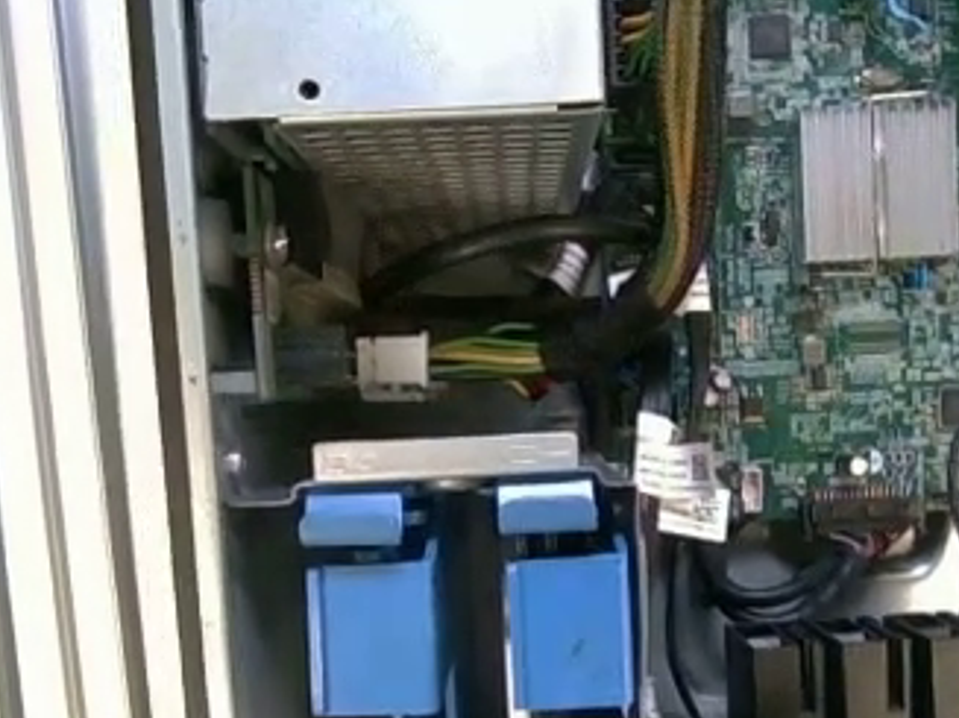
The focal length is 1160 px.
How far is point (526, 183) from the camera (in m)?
0.244
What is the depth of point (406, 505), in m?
0.209
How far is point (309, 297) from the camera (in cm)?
22.8
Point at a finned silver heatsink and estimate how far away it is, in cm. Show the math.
Pixel: (881, 168)
Opposite edges: (875, 99), (884, 260)
Span in the image = sqrt((884 - 875)^2 + (260 - 99)^2) = 161 px
Physical span ≈ 4.4 cm
Depth = focal length * physical span / span in the image = 1160 * 4.4 / 161 = 31.7 cm
